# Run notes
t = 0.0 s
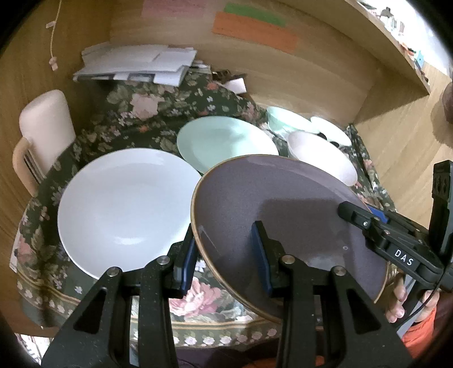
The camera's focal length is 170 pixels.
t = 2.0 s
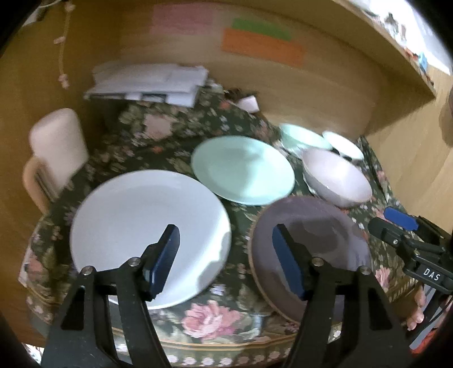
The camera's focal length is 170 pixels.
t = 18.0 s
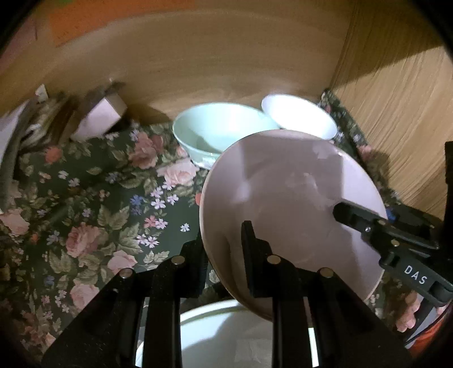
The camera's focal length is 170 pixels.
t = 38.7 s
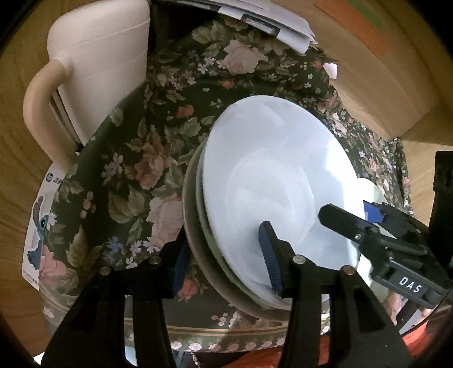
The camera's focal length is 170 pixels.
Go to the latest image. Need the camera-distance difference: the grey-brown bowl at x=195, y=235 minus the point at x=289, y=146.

Just about -5.8cm.

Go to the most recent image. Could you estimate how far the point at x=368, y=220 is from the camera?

It's roughly 12.8cm from the lens.

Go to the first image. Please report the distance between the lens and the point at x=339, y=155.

Roughly 31.5cm from the viewpoint.

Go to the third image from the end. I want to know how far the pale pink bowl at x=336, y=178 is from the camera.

It's about 32.1cm away.

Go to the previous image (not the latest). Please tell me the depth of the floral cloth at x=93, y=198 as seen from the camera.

18.4cm, roughly.

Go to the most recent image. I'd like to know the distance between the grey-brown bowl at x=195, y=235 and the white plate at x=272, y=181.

Close to 8.3cm.

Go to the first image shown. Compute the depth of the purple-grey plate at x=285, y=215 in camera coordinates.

It's about 15.0cm away.

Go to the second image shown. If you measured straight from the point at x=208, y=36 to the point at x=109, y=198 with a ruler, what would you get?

About 38.8cm.

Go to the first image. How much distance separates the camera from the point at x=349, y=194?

Depth: 17.4cm.

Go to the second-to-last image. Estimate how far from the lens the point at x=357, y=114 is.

That's 27.0cm.

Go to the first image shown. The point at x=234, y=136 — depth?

Its depth is about 34.6cm.

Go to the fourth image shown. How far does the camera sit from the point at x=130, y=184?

That's 14.1cm.

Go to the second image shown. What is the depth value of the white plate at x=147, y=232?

Its depth is about 19.1cm.

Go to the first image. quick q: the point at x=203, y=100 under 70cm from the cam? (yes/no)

Yes

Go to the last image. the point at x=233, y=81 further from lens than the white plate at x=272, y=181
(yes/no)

Yes

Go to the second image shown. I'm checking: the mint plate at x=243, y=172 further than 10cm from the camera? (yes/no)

Yes

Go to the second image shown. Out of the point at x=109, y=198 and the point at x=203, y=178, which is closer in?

I'd say the point at x=109, y=198.

